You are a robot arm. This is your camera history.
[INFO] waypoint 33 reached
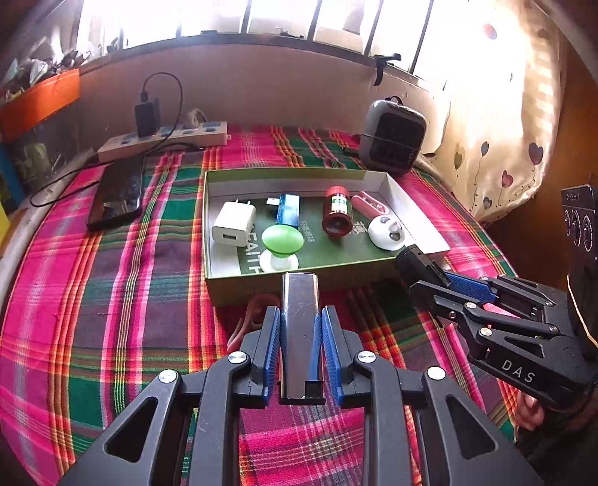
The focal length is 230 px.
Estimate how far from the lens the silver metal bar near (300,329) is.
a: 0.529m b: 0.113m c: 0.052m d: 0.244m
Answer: b
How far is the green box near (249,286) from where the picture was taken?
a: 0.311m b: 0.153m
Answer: b
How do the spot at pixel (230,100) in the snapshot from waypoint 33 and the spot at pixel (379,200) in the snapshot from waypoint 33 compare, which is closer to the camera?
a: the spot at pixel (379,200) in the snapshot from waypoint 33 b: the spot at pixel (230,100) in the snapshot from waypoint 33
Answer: a
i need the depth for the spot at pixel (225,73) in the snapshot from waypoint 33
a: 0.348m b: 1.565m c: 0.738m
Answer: a
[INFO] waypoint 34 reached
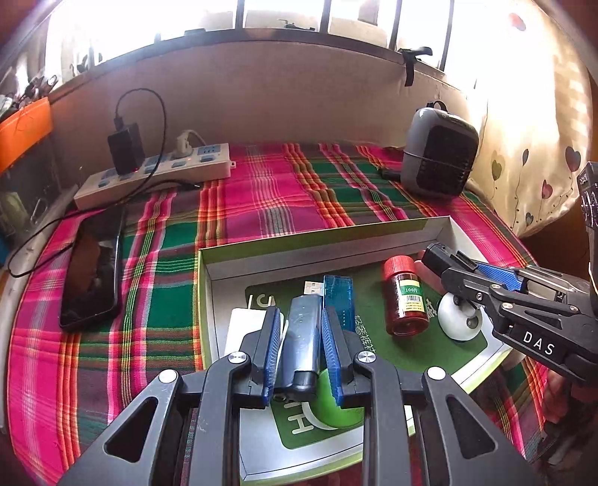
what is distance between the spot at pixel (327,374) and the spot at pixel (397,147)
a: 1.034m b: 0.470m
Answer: b
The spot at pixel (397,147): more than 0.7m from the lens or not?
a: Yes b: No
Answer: b
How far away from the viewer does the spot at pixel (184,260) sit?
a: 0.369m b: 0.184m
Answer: b
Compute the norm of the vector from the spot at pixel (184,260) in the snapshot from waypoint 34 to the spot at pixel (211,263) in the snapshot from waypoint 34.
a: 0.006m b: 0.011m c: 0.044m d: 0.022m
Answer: c
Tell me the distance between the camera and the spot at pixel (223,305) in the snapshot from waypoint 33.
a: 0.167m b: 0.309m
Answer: a
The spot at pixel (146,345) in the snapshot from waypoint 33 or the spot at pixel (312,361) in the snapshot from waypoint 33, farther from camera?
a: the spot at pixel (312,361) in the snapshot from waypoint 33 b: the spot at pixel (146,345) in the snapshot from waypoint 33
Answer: b
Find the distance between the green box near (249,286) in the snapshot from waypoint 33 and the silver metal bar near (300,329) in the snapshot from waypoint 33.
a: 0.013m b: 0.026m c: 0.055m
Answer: c
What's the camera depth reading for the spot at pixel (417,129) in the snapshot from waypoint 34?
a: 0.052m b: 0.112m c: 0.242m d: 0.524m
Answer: c
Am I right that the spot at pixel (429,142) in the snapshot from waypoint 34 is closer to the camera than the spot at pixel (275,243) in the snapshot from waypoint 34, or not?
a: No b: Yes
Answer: a
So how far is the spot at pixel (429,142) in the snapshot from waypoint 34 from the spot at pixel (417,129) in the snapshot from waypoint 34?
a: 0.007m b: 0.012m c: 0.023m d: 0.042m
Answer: c
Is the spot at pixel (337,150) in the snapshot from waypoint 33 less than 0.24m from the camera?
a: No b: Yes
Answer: a
